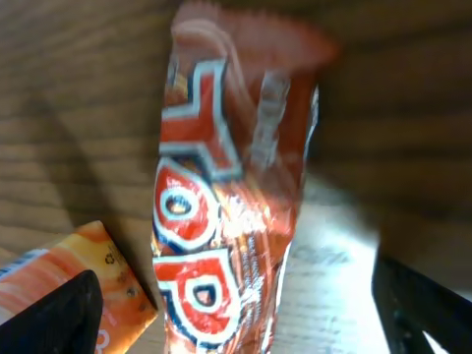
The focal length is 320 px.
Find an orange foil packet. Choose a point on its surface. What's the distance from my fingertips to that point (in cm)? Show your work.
Where the fingertips would meet: at (227, 292), depth ≈ 9.5 cm
Orange foil packet: at (249, 57), depth ≈ 7.6 cm
Ahead = object depth − fingertip depth = 7.6 − 9.5 = -1.9 cm
Right of the fingertips ≈ 0.5 cm
Down from the fingertips ≈ -6.3 cm
Total distance = √(ahead² + right² + down²) = √((-1.9)² + 0.5² + (-6.3)²) = 6.6 cm
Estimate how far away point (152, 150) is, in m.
0.119
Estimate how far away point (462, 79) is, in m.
0.073
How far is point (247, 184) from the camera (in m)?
0.082
